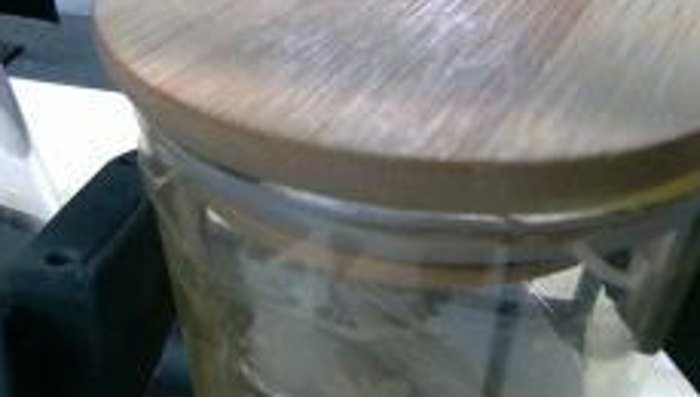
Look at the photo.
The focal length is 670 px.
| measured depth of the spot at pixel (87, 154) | 0.35 m |
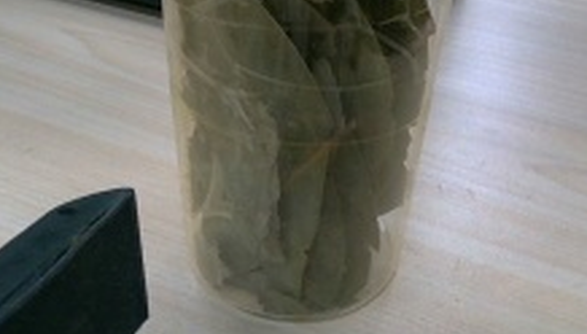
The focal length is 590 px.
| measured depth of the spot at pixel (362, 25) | 0.12 m |
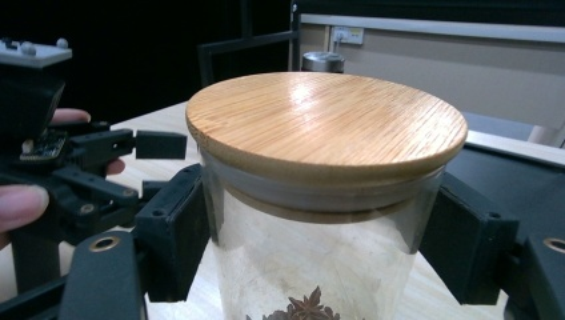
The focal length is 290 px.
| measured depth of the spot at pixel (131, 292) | 0.05 m |
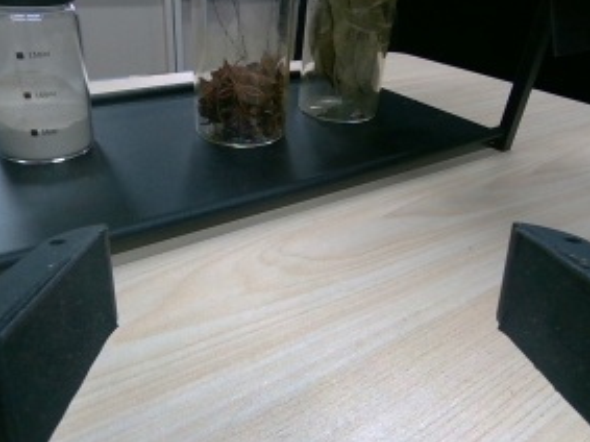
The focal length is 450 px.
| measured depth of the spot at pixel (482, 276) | 0.22 m |
